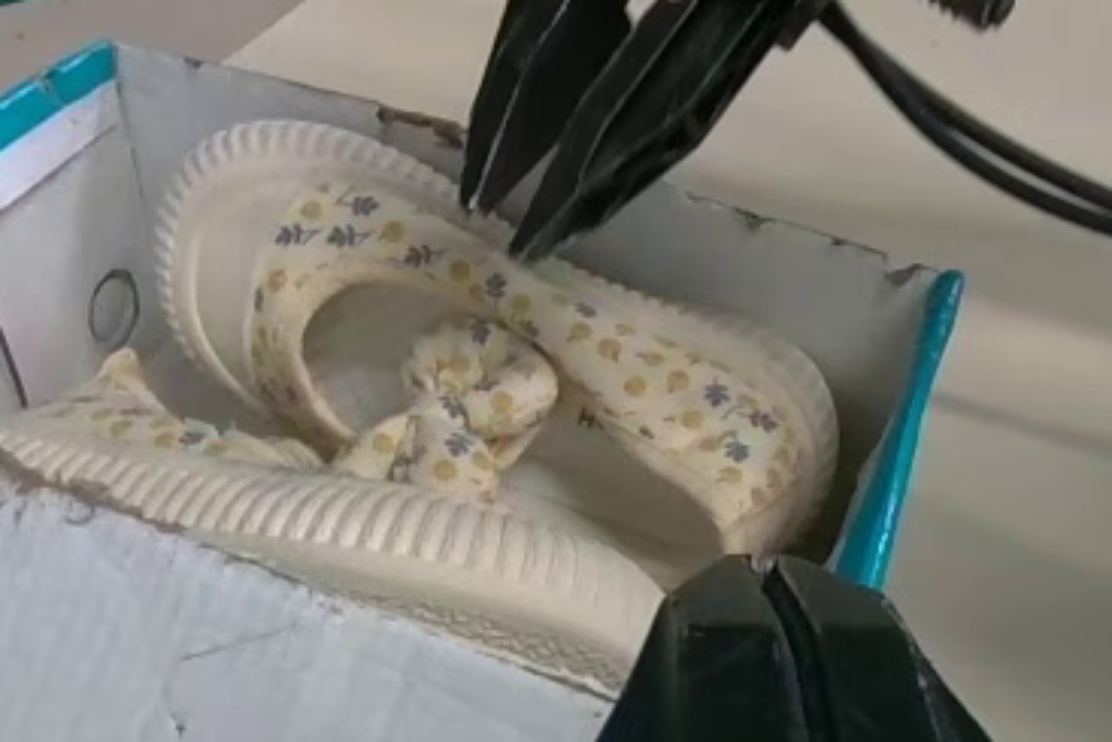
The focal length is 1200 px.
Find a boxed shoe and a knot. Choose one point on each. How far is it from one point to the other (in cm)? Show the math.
Boxed shoe: at (195, 534), depth ≈ 17.6 cm
Knot: at (477, 377), depth ≈ 24.7 cm
Gap in the image plane ≈ 4.5 cm
Depth gap = 24.7 − 17.6 = 7.1 cm
Total distance = √(gap in the image plane² + depth gap²) = √(4.5² + 7.1²) = 8.4 cm
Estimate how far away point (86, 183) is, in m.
0.283
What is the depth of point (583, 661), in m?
0.183
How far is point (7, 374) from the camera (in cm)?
27.3
